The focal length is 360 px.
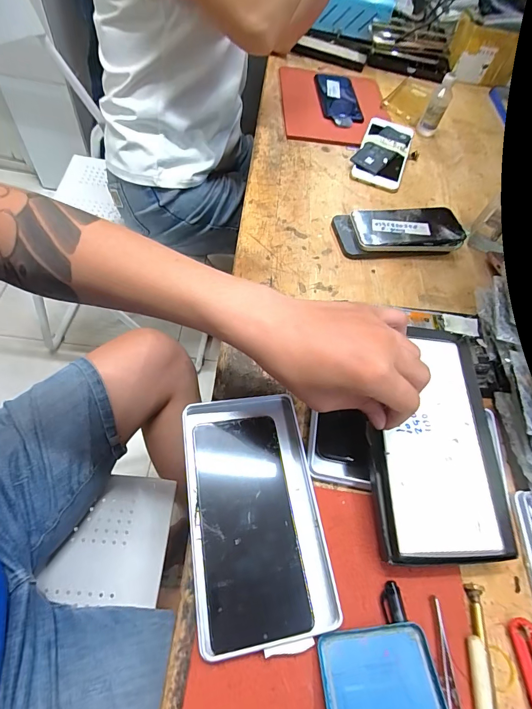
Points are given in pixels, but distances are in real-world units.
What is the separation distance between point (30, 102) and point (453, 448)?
1528mm

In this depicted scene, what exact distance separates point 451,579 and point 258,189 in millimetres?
491

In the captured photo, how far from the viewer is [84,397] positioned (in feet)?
1.668

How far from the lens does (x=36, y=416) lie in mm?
478

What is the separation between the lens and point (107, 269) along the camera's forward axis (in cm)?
26.4

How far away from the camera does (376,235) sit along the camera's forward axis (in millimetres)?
467

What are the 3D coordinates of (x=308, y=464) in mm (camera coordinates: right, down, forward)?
(37, 96, 319)

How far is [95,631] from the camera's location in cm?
40.7

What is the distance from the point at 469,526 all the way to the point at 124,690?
0.378m

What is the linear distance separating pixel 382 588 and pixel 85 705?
320 millimetres

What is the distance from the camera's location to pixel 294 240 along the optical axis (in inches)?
18.47

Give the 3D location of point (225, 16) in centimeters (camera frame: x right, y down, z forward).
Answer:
(-5.3, -44.7, 48.2)

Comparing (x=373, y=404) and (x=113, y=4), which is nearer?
(x=373, y=404)

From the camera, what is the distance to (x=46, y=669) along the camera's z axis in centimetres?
36.9

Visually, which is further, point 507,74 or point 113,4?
point 507,74

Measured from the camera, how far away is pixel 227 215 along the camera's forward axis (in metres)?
0.743

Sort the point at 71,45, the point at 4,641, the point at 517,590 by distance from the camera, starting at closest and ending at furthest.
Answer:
the point at 517,590 → the point at 4,641 → the point at 71,45

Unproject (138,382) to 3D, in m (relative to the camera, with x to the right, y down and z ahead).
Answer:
(-0.192, 0.043, 0.550)

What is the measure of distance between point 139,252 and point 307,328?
5.33 inches

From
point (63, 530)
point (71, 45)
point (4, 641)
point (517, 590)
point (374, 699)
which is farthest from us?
point (71, 45)

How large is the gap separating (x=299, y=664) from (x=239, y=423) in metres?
0.176

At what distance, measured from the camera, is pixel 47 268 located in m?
0.270

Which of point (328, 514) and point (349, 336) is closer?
point (349, 336)
